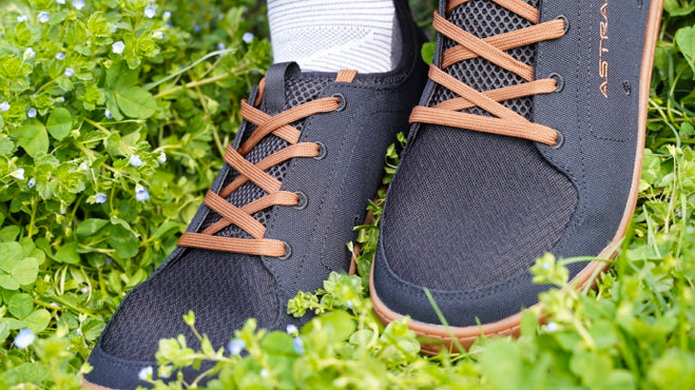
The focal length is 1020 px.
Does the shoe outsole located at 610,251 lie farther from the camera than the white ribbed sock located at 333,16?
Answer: No.
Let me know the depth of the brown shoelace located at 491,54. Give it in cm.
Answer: 49.5 cm.
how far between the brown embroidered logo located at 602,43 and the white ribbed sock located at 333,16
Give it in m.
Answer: 0.148 m.
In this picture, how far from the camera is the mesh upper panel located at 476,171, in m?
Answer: 0.482 m.
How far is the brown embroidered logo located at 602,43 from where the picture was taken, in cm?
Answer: 50.2 cm.
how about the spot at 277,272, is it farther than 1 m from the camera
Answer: No.
